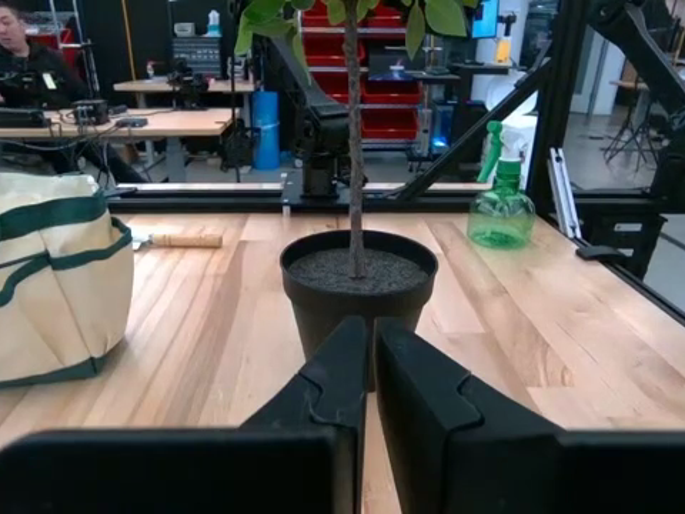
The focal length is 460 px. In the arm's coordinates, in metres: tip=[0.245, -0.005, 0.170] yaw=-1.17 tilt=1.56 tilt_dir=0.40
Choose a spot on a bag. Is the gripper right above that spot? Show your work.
Bag: at (3, 264)
Where the gripper would land: below the picture
Offset right in the picture ≈ -0.235 m
Offset up in the picture ≈ 0.201 m
Picture right, in the arm's axes = (cos(yaw), sin(yaw)) = (cos(-1.17), sin(-1.17)) = (0.390, -0.921)
Picture up, in the arm's axes = (-sin(yaw), cos(yaw)) = (0.921, 0.390)
Move = offset right × picture right + offset up × picture up = -0.235 × (0.390, -0.921) + 0.201 × (0.921, 0.390) = (0.093, 0.295) m
Goal = tip + move = (0.245, -0.005) + (0.093, 0.295) = (0.338, 0.290) m
Length of the move = √(0.093² + 0.295²) = 0.309 m
Lined up (within 0.02 m)? 0.309 ≥ 0.02, so no
